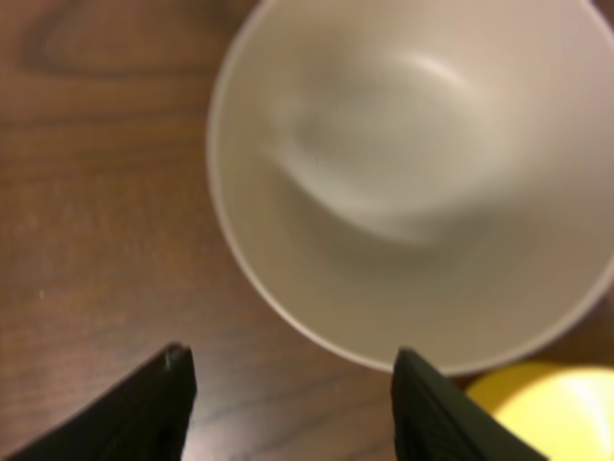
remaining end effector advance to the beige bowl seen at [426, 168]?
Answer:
14.5 cm
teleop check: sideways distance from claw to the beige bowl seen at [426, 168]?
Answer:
right by 7.4 cm
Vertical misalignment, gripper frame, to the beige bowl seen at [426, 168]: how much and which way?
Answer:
up by 0.8 cm
